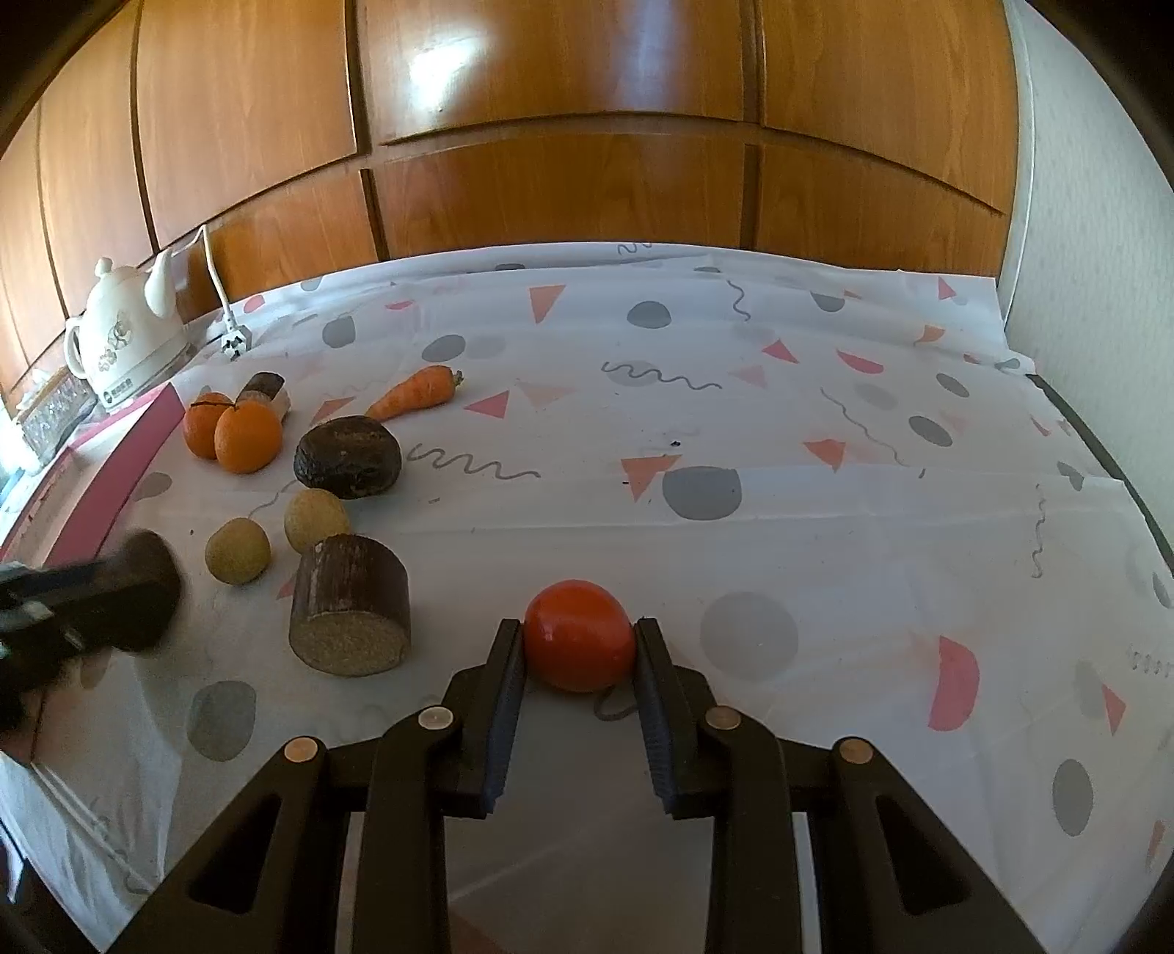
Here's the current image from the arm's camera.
grip width for the red tomato ... 1.1 inches
the patterned tablecloth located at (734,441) z-depth ... 7.6 inches
deeper of the cut brown cylinder and the small dark-topped block ... the small dark-topped block
range to the carrot ... 8.6 inches
the carrot located at (419,393) / the patterned tablecloth distance ... 6.2 inches
